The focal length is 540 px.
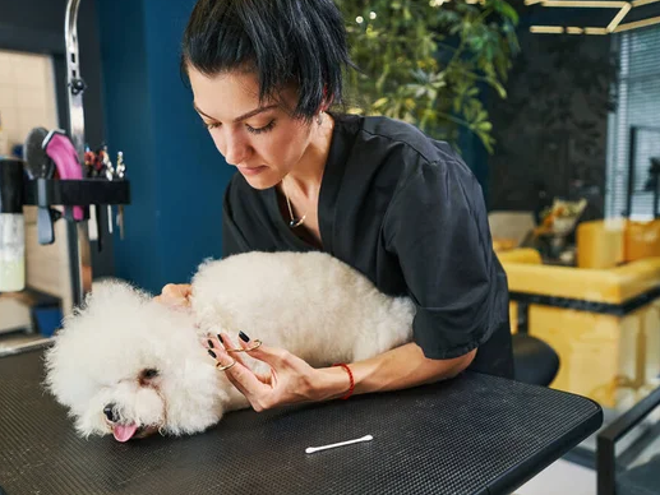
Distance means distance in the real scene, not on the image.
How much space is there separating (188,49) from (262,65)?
13cm

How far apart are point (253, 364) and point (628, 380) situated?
76.0 inches

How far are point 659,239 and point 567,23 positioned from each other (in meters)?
0.89

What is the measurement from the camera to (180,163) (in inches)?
90.3

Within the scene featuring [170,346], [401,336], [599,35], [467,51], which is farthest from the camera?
[467,51]

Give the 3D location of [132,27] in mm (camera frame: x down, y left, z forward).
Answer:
(-922, 829, 2261)

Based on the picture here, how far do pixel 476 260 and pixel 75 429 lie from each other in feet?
2.18

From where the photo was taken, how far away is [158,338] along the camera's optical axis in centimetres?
76

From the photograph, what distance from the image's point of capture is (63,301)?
3734 millimetres

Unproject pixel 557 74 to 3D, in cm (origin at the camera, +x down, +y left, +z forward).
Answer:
(-70, -92, 221)

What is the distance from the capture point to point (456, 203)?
0.88 meters

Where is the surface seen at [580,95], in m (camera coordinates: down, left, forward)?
(-0.60, -0.98, 2.15)

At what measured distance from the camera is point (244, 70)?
0.74 m

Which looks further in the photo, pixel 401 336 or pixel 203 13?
pixel 401 336

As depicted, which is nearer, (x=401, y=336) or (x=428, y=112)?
(x=401, y=336)

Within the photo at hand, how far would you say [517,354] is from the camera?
4.42 ft

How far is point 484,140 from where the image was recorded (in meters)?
2.26

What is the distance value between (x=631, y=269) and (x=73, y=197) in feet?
6.54

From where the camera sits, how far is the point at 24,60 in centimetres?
388

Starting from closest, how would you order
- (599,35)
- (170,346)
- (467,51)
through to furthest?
(170,346)
(599,35)
(467,51)

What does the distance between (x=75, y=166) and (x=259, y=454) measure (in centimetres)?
74

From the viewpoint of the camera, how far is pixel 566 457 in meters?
2.18
